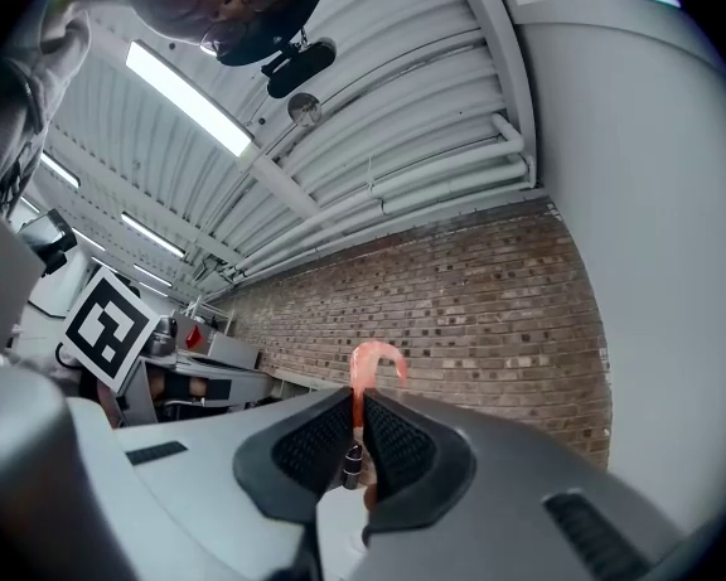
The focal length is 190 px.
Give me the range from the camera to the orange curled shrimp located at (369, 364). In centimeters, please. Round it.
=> 12 cm
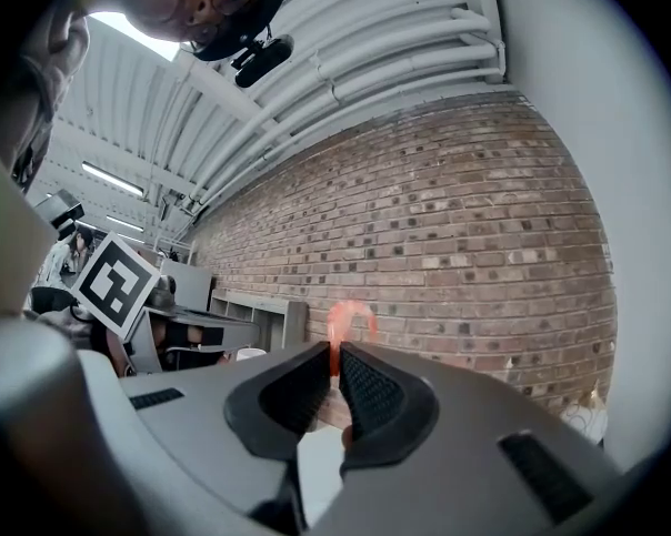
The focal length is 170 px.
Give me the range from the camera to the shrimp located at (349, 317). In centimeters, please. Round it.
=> 13 cm
